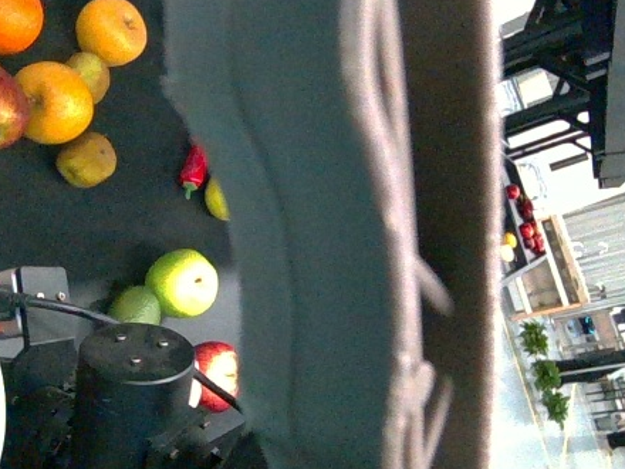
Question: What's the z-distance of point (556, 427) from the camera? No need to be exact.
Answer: 3 inches

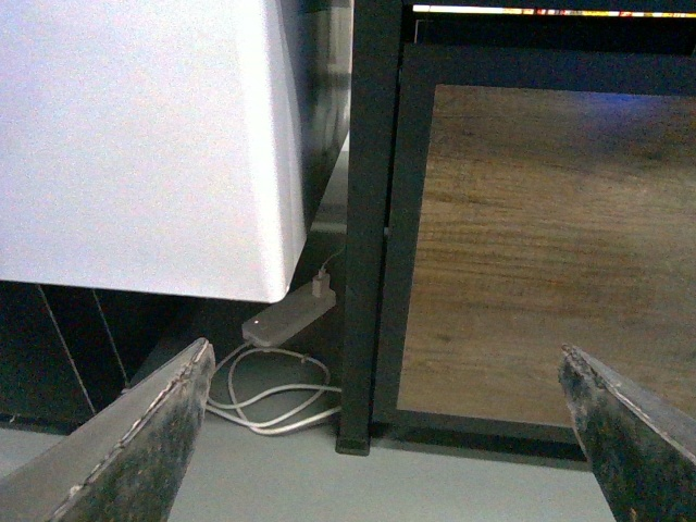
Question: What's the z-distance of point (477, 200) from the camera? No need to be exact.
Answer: 16 inches

